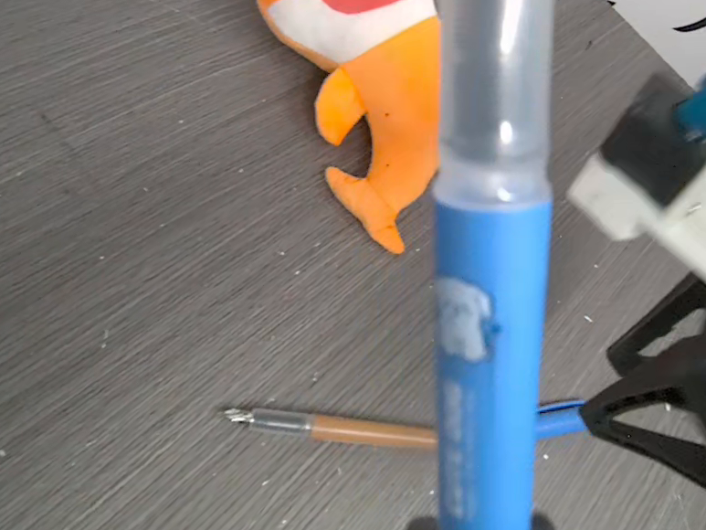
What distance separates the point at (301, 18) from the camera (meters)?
approximately 0.39 m

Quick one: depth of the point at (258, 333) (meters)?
approximately 0.36 m

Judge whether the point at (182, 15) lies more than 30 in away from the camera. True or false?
false

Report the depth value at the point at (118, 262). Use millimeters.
approximately 359 mm

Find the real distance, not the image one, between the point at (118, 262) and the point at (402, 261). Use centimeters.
approximately 16 cm

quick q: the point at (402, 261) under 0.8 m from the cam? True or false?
true

